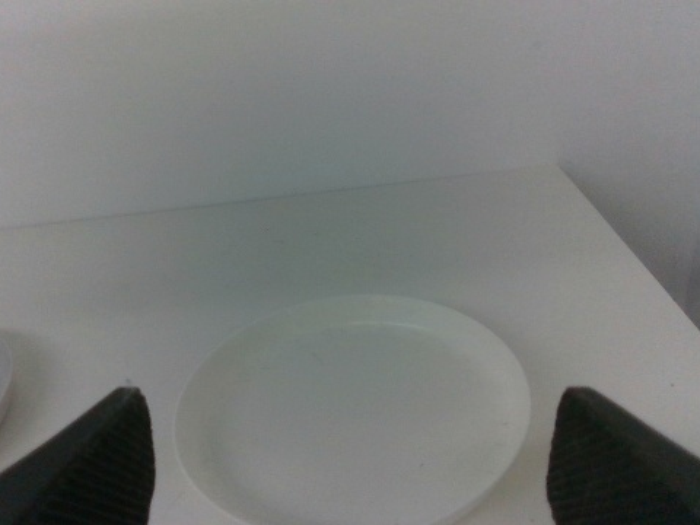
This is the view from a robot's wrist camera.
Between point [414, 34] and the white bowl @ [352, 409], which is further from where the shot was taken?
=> Point [414, 34].
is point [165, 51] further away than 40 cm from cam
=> Yes.
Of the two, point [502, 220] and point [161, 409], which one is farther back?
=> Point [502, 220].
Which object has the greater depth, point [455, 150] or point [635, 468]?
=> Point [455, 150].
